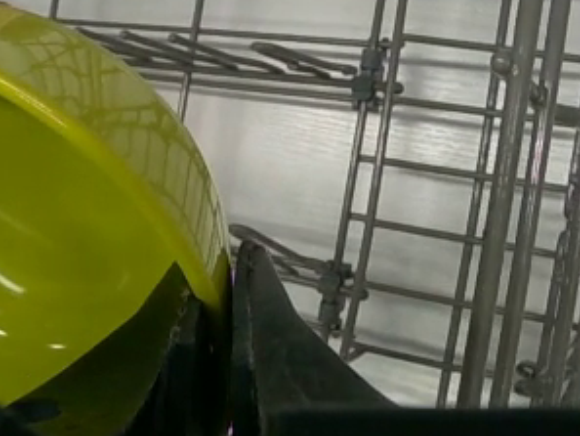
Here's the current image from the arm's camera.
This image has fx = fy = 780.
Looking through the camera, pixel <250, 151> is about forty-four centimetres away.
Pixel <489, 43> has a depth from the camera of thirty-five centimetres.
From the viewpoint of this photo, pixel <71, 96> is eleven centimetres away.
By my estimate, pixel <477, 433> is three centimetres from the camera.
